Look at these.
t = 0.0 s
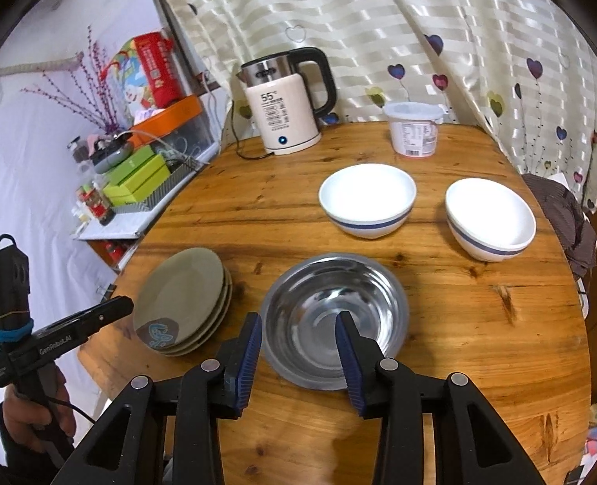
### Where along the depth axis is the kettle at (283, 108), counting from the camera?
46.0 cm

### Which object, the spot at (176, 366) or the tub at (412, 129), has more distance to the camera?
the tub at (412, 129)

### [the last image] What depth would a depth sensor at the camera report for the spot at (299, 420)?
16.5 cm

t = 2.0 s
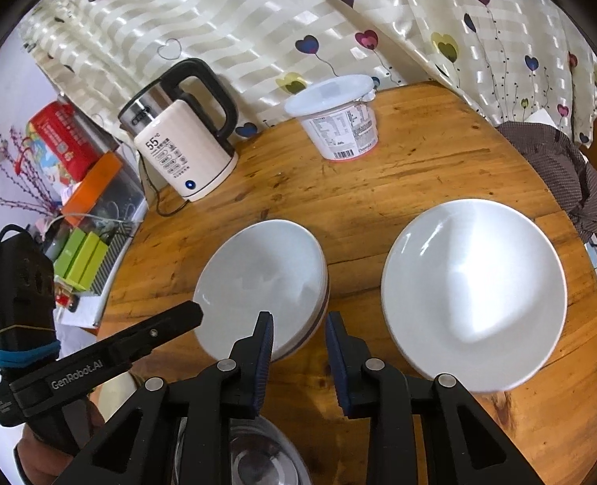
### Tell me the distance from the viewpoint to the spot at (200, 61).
29.0 cm

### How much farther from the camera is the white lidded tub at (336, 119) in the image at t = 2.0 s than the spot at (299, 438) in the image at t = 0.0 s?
9.1 cm

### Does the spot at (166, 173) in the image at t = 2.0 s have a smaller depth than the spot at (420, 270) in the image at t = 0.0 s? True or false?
false

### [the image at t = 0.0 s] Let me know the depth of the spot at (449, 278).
21.8 cm

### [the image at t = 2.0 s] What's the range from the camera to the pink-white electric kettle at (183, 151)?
36.0 cm

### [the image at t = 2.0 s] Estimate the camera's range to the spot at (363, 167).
27.7 cm

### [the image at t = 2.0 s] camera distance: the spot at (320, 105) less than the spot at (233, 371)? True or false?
false

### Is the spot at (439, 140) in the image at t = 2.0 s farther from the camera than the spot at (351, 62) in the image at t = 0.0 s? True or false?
false

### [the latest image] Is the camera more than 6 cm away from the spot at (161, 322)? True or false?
true

